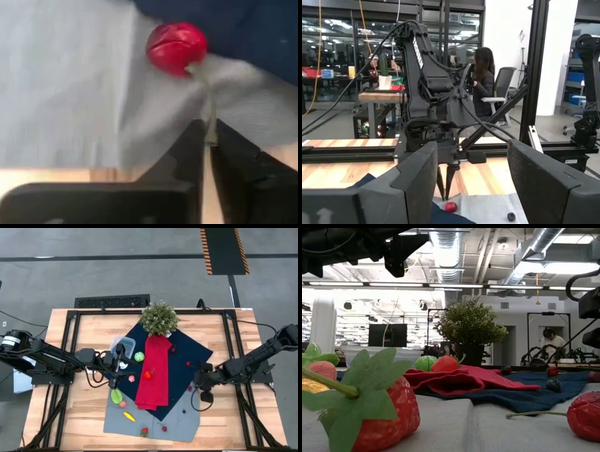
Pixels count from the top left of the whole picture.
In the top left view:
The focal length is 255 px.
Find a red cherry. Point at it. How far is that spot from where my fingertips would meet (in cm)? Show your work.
Where the fingertips would meet: pixel (207, 128), depth ~ 10.9 cm
Red cherry: pixel (176, 47), depth ~ 9.4 cm
Ahead = object depth - fingertip depth = 9.4 - 10.9 = -1.5 cm
Right of the fingertips ~ -1.3 cm
Down from the fingertips ~ -3.3 cm
Straight-line distance = sqrt(ahead**2 + right**2 + down**2) = sqrt((-1.5)**2 + (-1.3)**2 + (-3.3)**2) = 3.9 cm
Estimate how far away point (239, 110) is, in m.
0.10
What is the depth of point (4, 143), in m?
0.12
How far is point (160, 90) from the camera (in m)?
0.11
